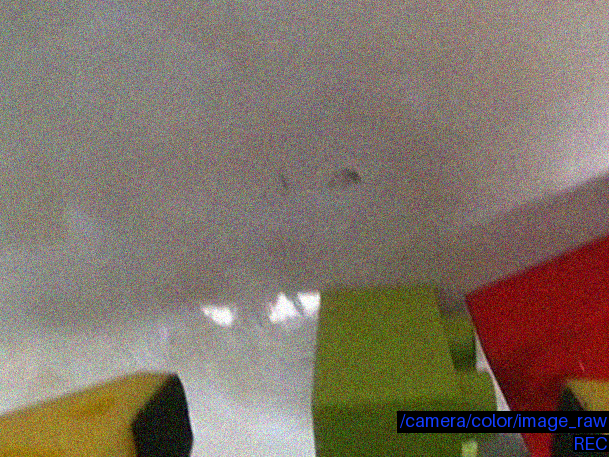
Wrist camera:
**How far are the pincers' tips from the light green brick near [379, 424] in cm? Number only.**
0.8

